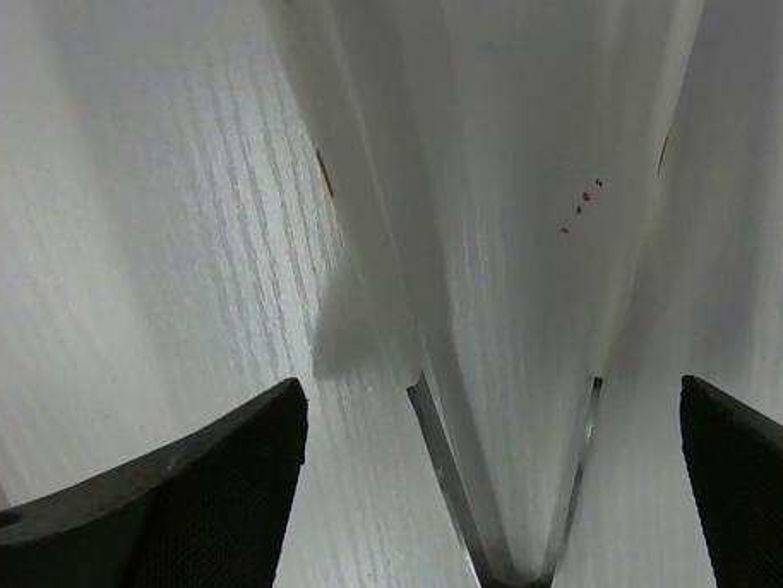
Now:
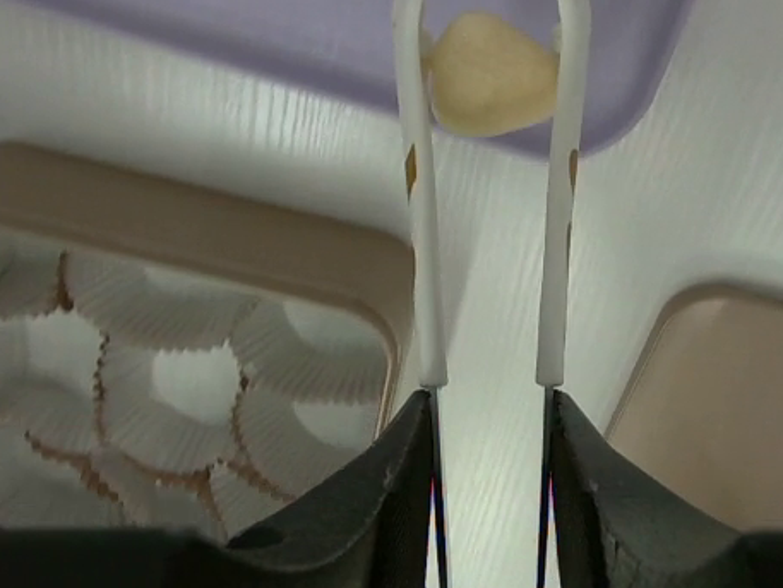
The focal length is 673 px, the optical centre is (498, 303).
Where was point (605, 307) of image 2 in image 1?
out of view
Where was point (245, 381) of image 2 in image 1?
out of view
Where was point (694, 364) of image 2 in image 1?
out of view
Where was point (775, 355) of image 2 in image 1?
out of view
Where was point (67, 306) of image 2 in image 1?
out of view
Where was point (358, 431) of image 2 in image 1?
out of view
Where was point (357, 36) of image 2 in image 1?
out of view
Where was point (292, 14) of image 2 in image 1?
out of view
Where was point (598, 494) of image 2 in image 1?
on the gripper
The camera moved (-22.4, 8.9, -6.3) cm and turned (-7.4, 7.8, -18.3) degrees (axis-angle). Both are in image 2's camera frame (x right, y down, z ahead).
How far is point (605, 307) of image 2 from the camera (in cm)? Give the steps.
In image 1: out of view, so can't triangulate
Depth ≈ 28.1 cm
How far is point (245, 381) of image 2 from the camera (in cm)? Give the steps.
In image 1: out of view, so can't triangulate
Depth ≈ 27.3 cm
